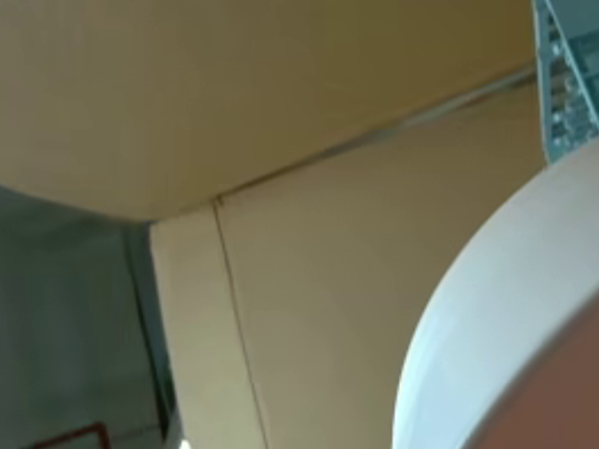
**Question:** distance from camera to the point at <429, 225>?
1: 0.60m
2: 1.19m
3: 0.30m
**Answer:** 2: 1.19m

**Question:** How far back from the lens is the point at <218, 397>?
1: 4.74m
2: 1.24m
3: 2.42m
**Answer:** 2: 1.24m

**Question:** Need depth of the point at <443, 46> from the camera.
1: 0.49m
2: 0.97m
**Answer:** 2: 0.97m

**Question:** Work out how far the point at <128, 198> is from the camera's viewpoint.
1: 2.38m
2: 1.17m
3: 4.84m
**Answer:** 2: 1.17m

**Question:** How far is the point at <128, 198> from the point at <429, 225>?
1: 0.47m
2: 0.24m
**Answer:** 1: 0.47m

